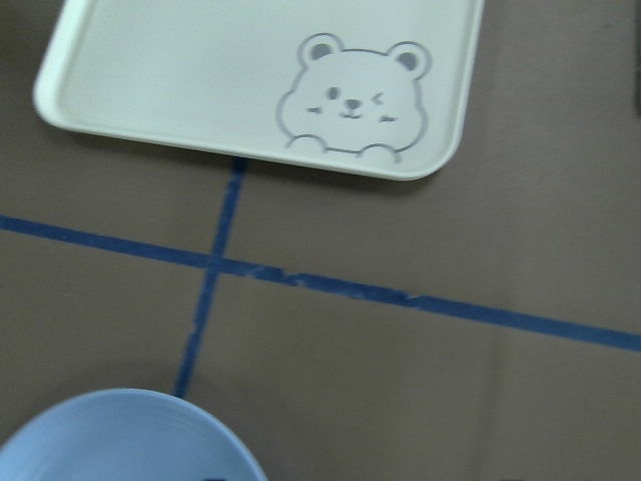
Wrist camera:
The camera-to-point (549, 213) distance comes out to twenty-nine centimetres.
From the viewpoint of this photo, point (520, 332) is twenty-eight centimetres away.
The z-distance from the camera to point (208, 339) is thirty centimetres.
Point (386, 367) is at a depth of twenty-eight centimetres.
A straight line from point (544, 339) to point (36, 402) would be thirty-three centimetres long.
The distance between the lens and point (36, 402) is thirty centimetres.
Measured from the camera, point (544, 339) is twenty-eight centimetres away.
